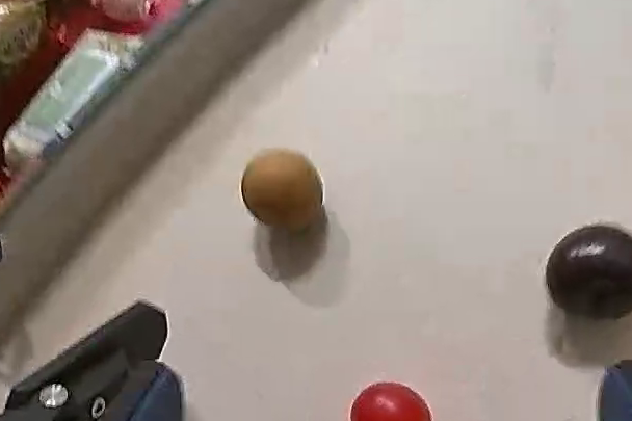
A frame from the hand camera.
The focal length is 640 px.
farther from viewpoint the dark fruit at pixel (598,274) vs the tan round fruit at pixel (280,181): the tan round fruit
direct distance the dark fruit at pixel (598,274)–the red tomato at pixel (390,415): 6.3 cm
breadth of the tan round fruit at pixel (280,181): 2.5 cm
